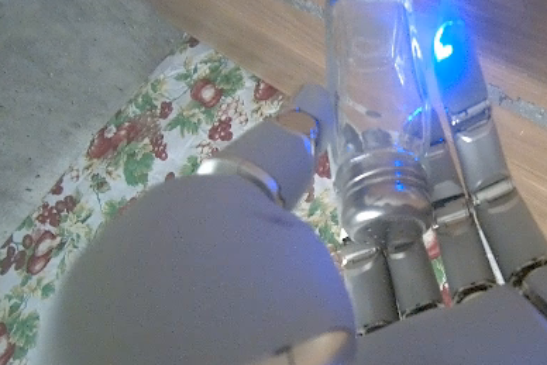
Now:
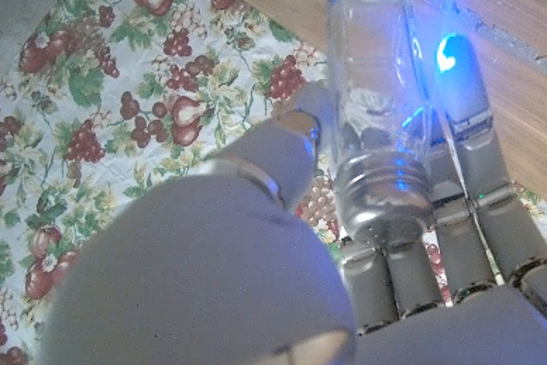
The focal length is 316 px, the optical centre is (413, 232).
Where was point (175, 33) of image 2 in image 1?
[220, 121]
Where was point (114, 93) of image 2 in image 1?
[160, 174]
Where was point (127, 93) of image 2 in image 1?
[171, 174]
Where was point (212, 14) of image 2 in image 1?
[254, 104]
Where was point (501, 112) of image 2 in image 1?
[530, 185]
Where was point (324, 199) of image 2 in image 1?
hidden
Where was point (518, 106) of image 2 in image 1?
out of view
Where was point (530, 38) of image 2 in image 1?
out of view
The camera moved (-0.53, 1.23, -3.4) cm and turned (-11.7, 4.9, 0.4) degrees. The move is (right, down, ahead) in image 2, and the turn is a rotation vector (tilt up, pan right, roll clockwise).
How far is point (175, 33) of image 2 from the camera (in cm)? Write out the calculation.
Match in image 1: (220, 121)
Lens distortion: small, but non-square pixels can throw off triangulation
Depth ≈ 61.3 cm
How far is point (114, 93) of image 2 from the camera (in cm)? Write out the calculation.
Match in image 1: (160, 174)
Lens distortion: small, but non-square pixels can throw off triangulation
Depth ≈ 61.3 cm
